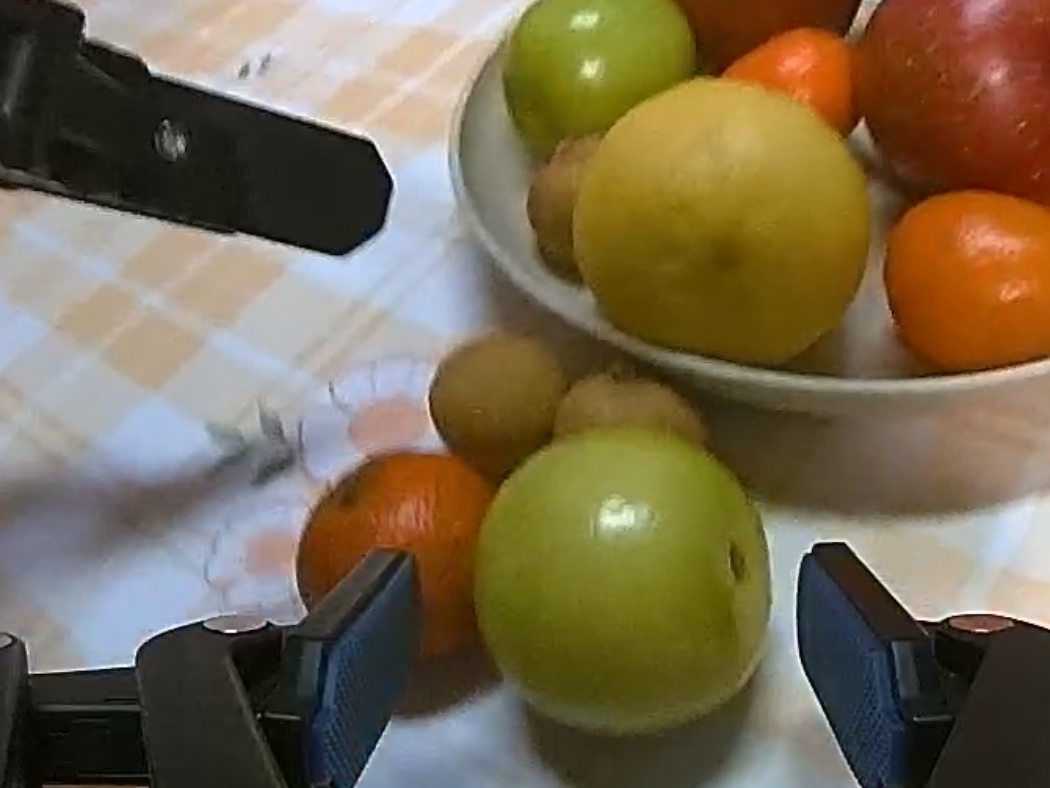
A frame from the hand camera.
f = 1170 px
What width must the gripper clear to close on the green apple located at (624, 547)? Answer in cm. 3.7 centimeters
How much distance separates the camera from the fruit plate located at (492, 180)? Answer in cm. 27.2 centimeters
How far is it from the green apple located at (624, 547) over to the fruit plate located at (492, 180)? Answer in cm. 14.9 centimeters
